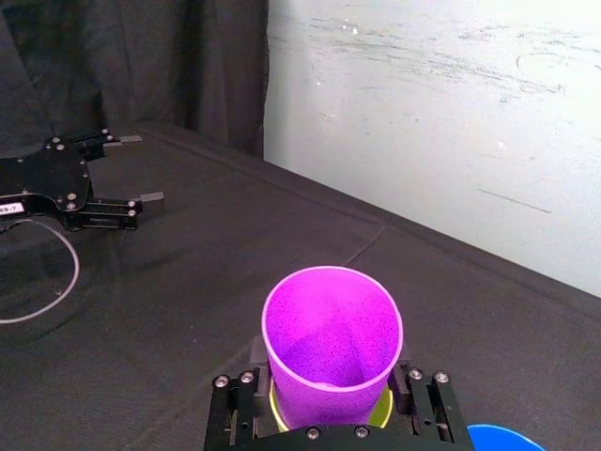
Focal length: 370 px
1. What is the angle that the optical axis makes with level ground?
About 34 degrees.
